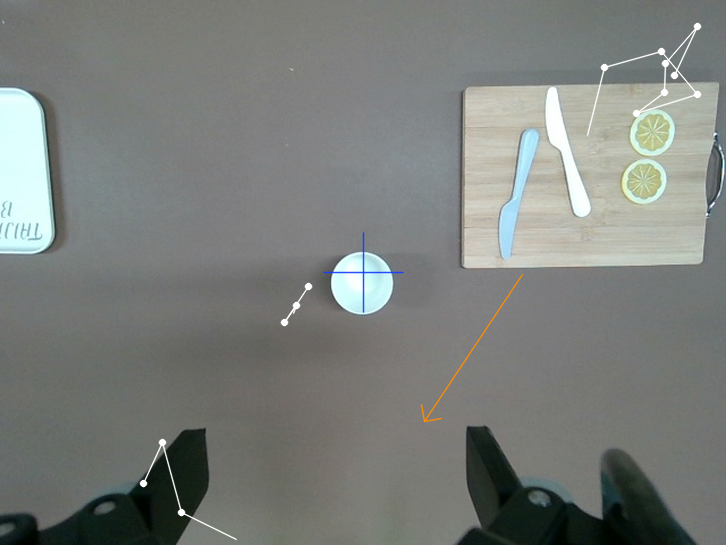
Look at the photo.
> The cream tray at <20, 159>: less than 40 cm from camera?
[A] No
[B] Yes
[A] No
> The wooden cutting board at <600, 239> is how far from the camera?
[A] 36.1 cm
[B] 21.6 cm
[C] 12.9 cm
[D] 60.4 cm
[D] 60.4 cm
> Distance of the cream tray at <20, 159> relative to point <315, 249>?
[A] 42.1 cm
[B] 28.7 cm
[A] 42.1 cm
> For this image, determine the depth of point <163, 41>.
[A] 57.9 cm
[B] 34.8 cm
[A] 57.9 cm
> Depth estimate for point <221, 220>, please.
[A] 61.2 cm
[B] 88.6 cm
[A] 61.2 cm
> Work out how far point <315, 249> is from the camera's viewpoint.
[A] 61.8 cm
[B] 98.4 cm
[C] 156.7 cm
[A] 61.8 cm
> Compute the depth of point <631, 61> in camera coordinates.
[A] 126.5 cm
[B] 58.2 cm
[B] 58.2 cm
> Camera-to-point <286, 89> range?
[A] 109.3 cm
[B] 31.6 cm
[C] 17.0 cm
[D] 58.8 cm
[D] 58.8 cm
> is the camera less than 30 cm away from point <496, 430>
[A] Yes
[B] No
[B] No
